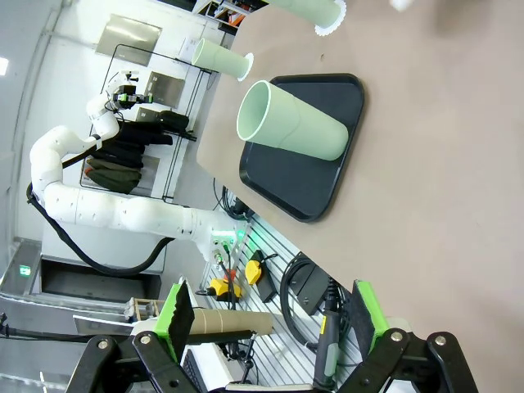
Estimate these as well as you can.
[request] Measured side to side, is the tray cup larger than 4.5 cm? True or false?
[reply] True.
